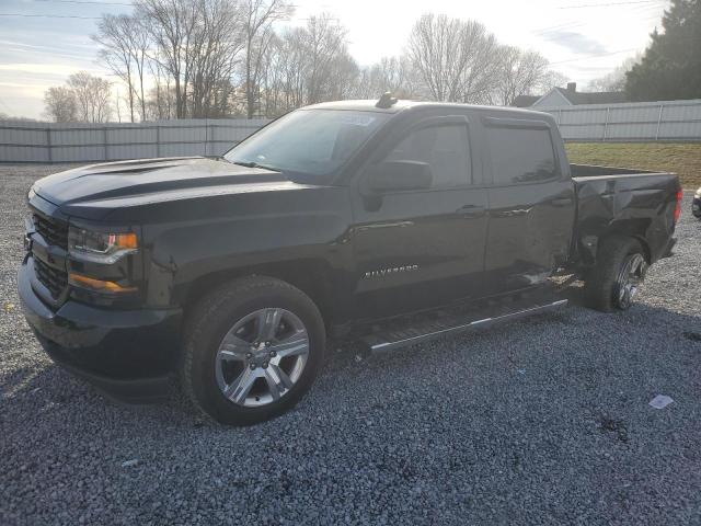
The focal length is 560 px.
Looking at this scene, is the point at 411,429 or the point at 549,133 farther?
the point at 549,133

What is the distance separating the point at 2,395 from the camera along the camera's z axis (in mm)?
3344

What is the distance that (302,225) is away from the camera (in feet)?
10.3

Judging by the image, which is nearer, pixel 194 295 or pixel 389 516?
pixel 389 516

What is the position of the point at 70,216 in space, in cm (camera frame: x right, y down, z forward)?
(-142, -24, 283)

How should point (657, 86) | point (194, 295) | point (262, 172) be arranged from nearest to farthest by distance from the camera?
1. point (194, 295)
2. point (262, 172)
3. point (657, 86)

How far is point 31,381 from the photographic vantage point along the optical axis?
3525mm

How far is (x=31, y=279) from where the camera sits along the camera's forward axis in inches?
130

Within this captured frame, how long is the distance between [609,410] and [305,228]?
2280mm

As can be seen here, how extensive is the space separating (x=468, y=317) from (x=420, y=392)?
0.80 metres

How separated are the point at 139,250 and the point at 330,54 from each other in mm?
56578

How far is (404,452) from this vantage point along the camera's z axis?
3.00m

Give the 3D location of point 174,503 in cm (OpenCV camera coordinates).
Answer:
(-80, 109, 252)

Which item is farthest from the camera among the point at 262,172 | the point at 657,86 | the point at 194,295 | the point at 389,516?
the point at 657,86

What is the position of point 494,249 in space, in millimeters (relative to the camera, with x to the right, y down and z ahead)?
(1072, -102, 4137)

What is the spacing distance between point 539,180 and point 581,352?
4.69 feet

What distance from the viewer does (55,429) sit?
3037mm

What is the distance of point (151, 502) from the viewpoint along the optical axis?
2521 millimetres

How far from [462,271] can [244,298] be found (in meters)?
1.71

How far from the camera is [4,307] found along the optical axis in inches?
187

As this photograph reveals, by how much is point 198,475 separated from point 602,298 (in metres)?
4.12

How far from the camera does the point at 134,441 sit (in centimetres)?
299

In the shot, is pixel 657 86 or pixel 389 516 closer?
pixel 389 516
